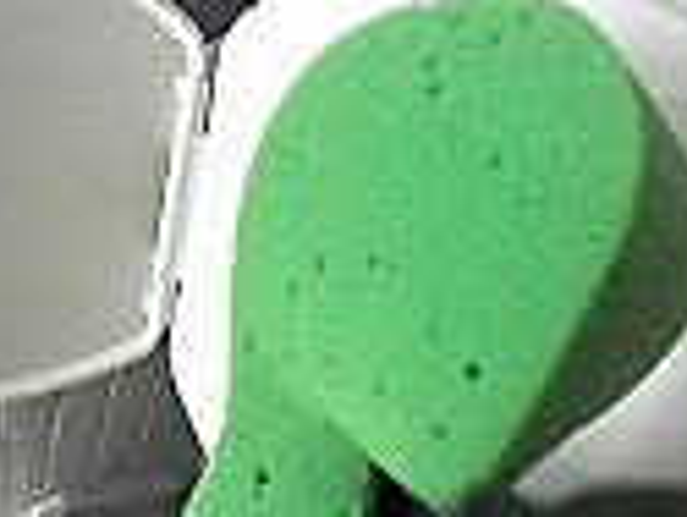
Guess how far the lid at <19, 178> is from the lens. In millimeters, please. 350
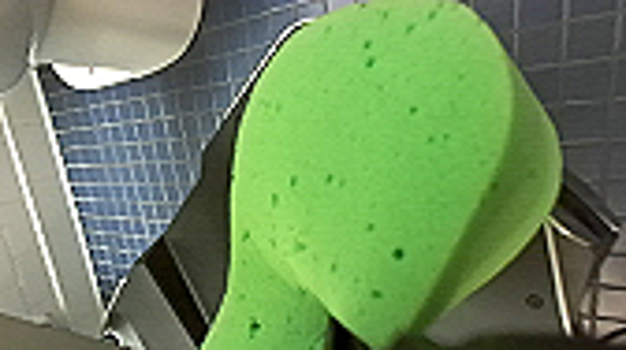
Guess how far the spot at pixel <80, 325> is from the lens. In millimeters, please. 1044
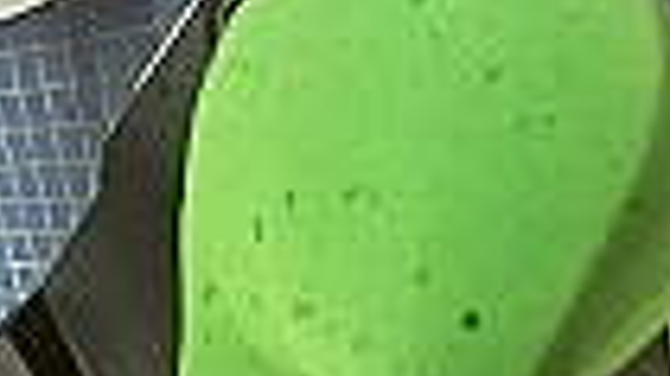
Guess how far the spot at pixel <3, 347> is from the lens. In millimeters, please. 459
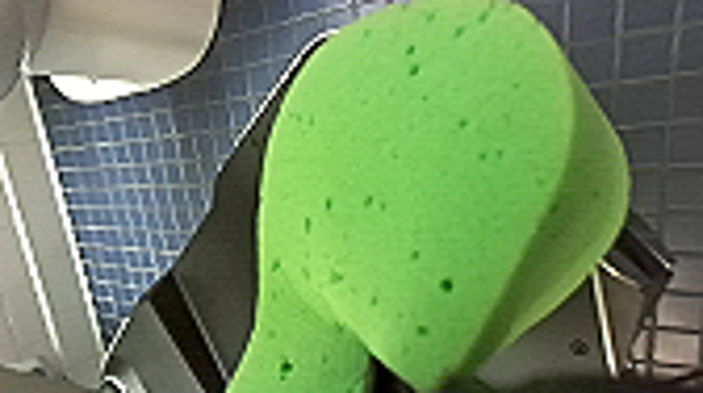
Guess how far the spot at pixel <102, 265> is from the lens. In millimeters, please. 980
